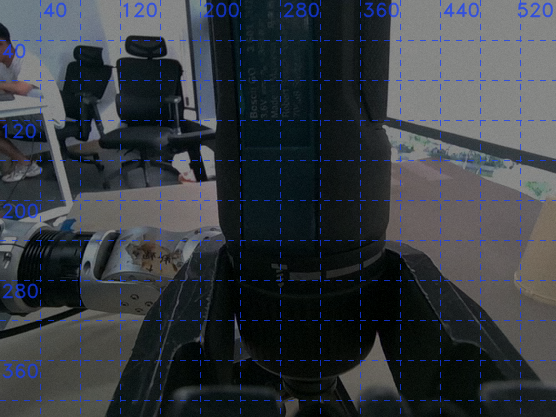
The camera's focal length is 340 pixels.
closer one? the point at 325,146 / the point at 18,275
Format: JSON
{"answer": "point at 325,146"}
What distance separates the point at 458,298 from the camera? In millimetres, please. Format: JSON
{"answer_mm": 63}
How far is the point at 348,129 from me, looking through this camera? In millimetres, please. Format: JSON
{"answer_mm": 64}
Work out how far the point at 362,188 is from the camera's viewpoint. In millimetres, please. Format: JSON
{"answer_mm": 67}
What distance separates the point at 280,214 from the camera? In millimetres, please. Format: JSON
{"answer_mm": 67}
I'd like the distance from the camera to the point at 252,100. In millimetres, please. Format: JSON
{"answer_mm": 64}
